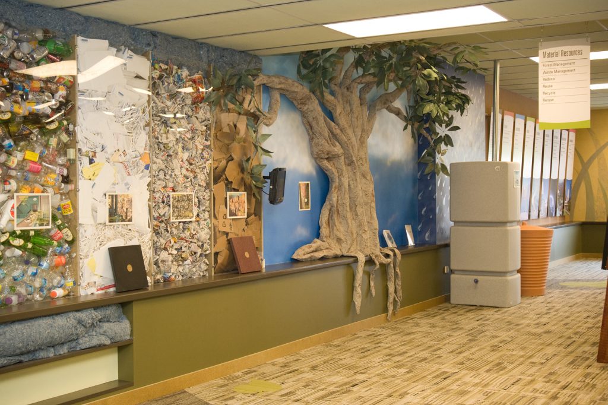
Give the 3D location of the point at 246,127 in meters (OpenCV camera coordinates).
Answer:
(-0.50, -0.65, 5.96)

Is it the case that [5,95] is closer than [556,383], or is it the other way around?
[5,95]

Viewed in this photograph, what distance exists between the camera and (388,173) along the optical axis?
820cm

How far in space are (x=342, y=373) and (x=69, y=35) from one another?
3.16 metres

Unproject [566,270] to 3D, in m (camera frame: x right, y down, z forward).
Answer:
(4.63, 1.20, 12.07)

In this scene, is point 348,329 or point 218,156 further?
point 348,329

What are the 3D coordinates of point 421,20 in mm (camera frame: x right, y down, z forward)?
(848, -1309, 4930)

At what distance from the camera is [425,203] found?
28.7 ft

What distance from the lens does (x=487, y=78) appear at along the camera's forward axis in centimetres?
991

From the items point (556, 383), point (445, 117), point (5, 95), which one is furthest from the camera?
point (445, 117)

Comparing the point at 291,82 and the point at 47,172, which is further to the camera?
the point at 291,82

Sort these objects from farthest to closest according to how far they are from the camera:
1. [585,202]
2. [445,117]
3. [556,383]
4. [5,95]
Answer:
[585,202]
[445,117]
[556,383]
[5,95]

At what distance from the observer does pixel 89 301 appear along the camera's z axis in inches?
168

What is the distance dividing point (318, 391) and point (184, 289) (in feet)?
3.92

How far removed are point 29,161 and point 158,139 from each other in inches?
44.4

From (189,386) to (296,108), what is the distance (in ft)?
9.49

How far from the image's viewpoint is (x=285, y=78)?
6.23m

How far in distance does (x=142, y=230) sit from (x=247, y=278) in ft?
3.11

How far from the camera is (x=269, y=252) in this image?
6.32m

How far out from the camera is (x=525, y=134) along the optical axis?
12.1 meters

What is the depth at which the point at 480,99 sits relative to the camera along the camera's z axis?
973cm

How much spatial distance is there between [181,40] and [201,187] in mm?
1176

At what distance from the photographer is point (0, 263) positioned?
4098 millimetres
